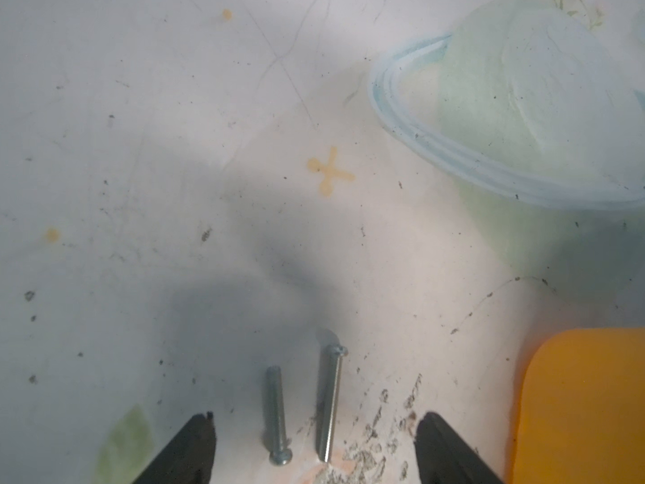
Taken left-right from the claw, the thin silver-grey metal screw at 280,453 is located 1.3 cm to the left.
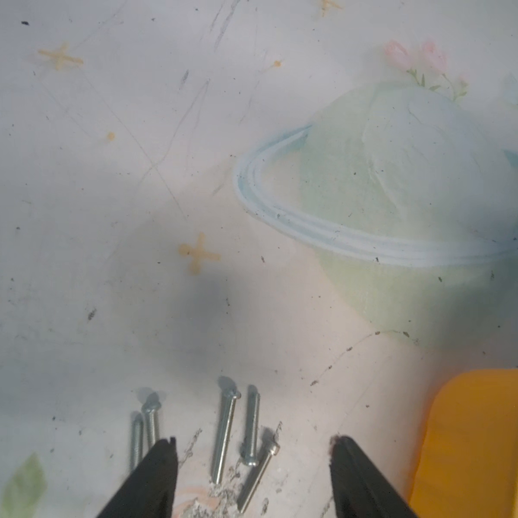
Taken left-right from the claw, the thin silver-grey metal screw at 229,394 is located 1.3 cm to the left.
